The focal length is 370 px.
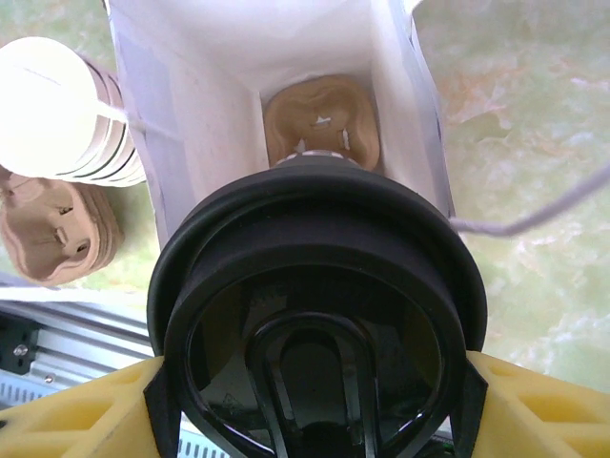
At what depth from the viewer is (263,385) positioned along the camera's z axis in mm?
83

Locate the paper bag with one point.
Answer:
[211,67]

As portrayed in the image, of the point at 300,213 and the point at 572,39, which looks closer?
the point at 300,213

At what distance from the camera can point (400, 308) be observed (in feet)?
0.258

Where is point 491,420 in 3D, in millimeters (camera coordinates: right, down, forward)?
(35, 36, 70)

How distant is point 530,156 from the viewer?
37.1 centimetres

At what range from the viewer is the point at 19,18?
0.448m

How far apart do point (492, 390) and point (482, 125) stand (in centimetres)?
36.5

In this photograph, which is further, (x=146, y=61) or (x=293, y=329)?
(x=146, y=61)

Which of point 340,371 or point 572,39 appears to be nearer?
point 340,371

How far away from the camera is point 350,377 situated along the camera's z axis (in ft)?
0.270

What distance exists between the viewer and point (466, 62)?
37.5 cm

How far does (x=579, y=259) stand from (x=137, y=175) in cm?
42.6

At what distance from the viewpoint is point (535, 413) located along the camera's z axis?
67mm

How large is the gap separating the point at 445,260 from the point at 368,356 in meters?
0.029

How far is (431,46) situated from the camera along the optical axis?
0.379 metres

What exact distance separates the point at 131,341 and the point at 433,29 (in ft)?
1.617

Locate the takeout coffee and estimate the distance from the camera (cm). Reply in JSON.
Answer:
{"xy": [315, 287], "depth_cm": 7.7}

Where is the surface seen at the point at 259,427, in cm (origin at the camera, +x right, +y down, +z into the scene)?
(-1.2, 5.0, 9.3)
